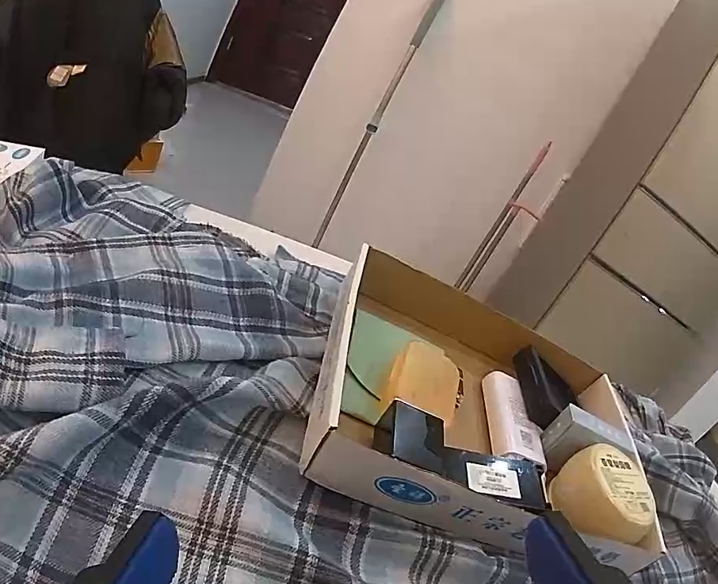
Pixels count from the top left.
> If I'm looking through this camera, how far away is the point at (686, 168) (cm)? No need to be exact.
The camera is 108cm from the point at (686, 168).
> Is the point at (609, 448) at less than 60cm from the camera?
Yes
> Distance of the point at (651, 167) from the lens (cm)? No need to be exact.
It's roughly 111cm from the lens.
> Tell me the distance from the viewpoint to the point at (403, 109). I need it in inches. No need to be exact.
62in.
